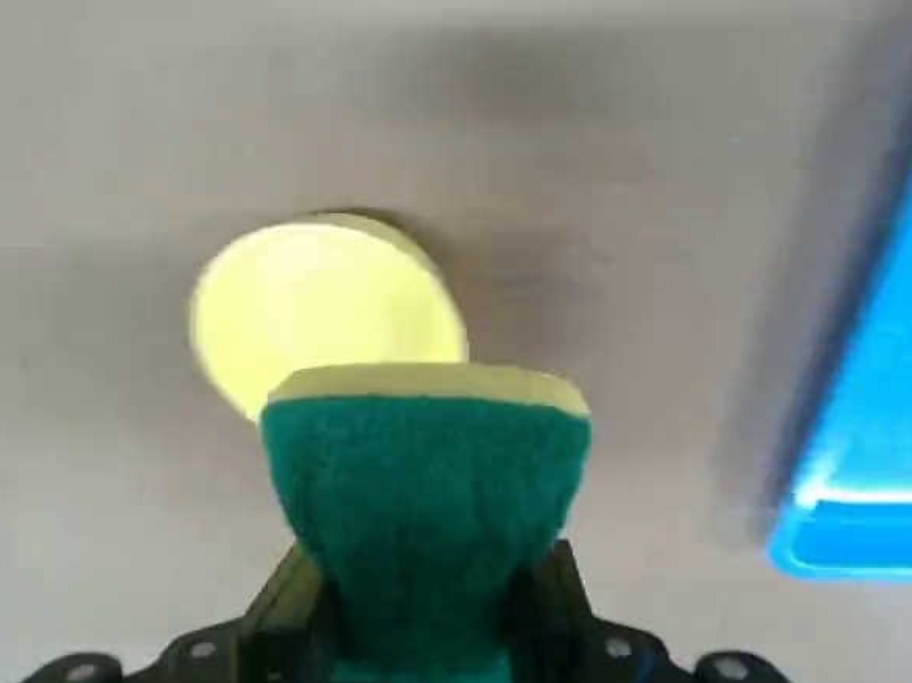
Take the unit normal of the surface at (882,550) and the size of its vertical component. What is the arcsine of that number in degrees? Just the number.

30

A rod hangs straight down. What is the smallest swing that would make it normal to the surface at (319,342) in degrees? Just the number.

2

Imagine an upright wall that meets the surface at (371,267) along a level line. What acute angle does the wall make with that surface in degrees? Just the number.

68

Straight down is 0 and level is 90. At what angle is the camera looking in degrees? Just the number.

32

